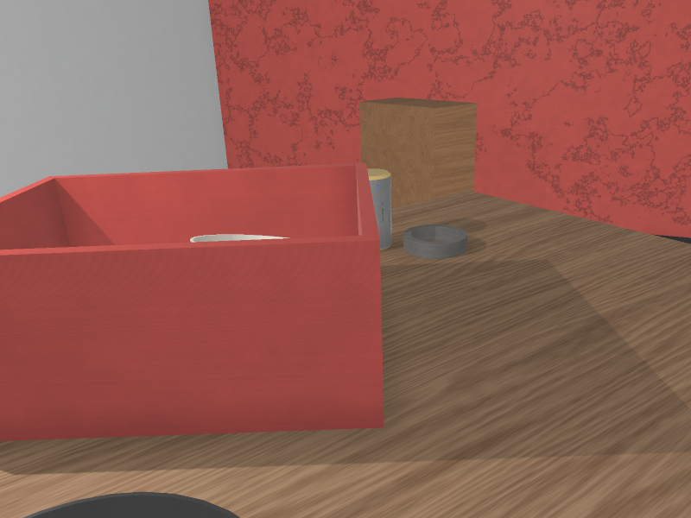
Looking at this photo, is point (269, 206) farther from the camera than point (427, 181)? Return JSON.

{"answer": false}

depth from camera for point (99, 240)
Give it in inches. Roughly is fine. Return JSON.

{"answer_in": 28}

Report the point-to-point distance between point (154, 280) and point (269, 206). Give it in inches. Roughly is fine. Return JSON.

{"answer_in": 12}

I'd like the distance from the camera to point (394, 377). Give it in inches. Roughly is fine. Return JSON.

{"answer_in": 22}

